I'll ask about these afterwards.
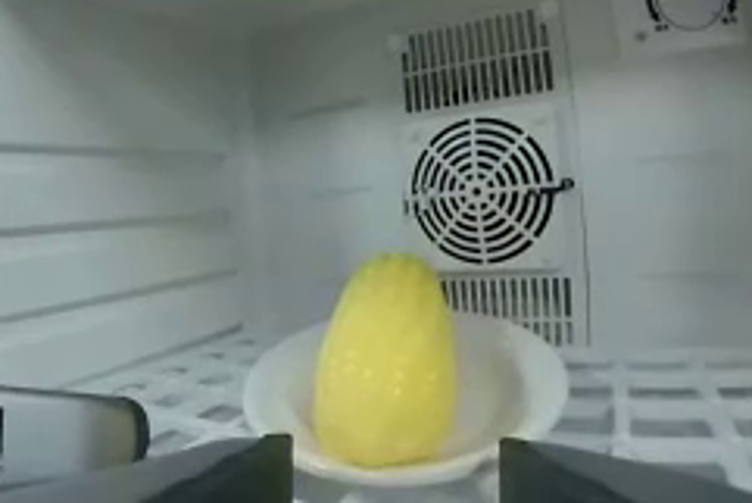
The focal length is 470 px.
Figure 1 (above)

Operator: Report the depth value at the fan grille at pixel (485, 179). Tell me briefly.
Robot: I'd say 25.4 centimeters.
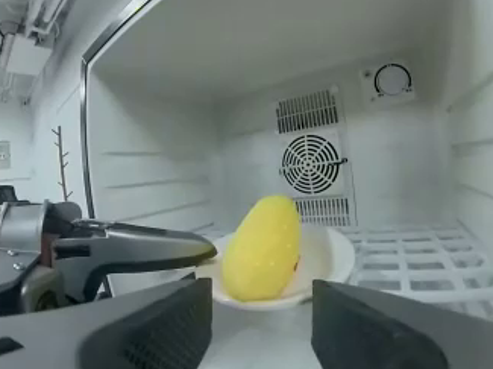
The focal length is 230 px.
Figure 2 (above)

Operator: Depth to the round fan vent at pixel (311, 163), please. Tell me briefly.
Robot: 30.9 centimeters.
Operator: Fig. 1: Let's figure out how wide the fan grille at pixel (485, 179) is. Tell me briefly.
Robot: Somewhere near 8.2 centimeters.
